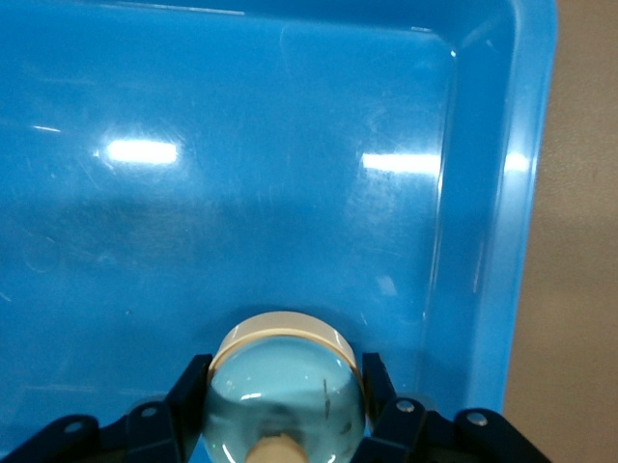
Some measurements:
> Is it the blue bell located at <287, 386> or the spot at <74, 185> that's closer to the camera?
The blue bell located at <287, 386>
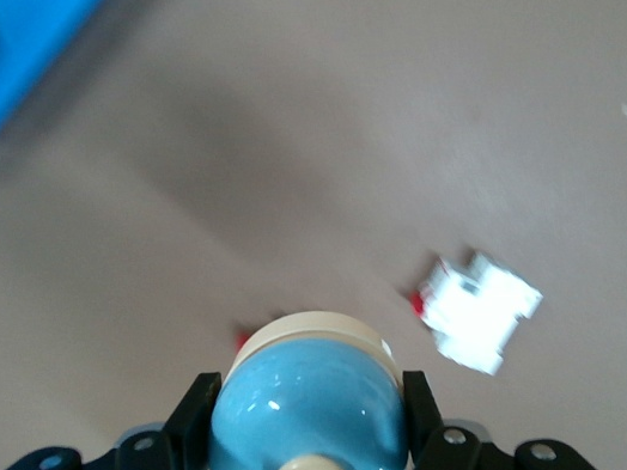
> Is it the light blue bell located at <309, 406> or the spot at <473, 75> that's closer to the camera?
The light blue bell located at <309, 406>
